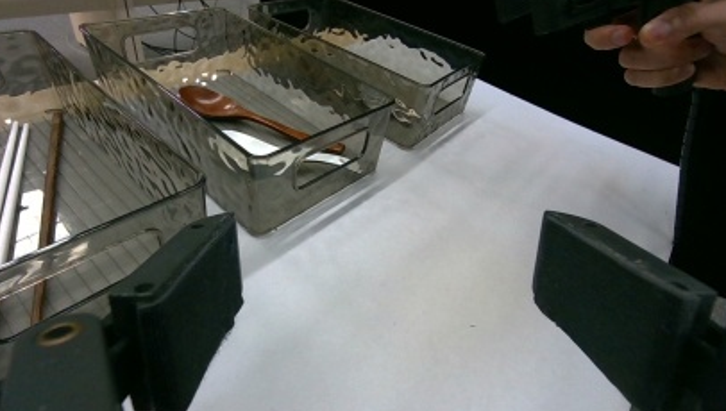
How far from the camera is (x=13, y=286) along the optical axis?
0.550ft

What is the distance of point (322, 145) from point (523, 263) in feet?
0.63

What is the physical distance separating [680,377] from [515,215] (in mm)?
325

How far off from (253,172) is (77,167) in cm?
17.7

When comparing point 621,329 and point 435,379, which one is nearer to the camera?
point 621,329

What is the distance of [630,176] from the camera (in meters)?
0.47

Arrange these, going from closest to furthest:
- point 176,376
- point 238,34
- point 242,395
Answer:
point 176,376, point 242,395, point 238,34

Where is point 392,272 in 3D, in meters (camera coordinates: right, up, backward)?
(0.022, -0.051, -0.296)

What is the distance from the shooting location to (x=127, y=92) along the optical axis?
34.0cm

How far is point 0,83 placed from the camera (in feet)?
1.08

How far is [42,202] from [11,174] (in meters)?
0.04

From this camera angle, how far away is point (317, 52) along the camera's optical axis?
0.44 meters

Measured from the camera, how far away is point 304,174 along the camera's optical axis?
325 mm

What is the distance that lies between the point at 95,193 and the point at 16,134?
0.11 m

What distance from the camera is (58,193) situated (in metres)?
0.29

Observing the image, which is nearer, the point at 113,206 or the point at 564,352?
the point at 564,352

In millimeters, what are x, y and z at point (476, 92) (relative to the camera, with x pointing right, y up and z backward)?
(168, 169, -578)

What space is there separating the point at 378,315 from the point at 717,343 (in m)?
0.21

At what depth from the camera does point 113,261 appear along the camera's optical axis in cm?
25.6

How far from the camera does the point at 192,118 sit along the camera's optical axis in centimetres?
27.7

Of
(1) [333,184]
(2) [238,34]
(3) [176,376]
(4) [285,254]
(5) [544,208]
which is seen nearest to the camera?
(3) [176,376]

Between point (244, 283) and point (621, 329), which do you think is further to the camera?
point (244, 283)

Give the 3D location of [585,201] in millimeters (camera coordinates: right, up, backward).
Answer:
(236, 5, -413)
